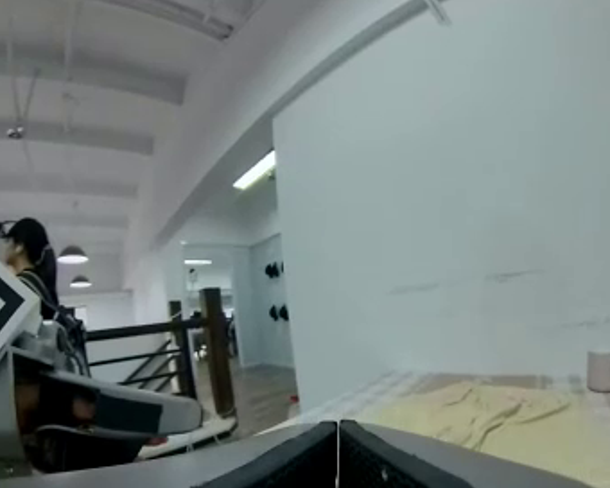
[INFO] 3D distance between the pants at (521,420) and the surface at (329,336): 0.831 meters
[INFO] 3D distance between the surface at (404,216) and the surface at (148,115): 3.875 meters
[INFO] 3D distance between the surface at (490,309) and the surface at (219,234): 4.835 meters
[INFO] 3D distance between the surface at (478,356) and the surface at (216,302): 2.074 meters
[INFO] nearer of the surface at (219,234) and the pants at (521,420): The pants at (521,420)
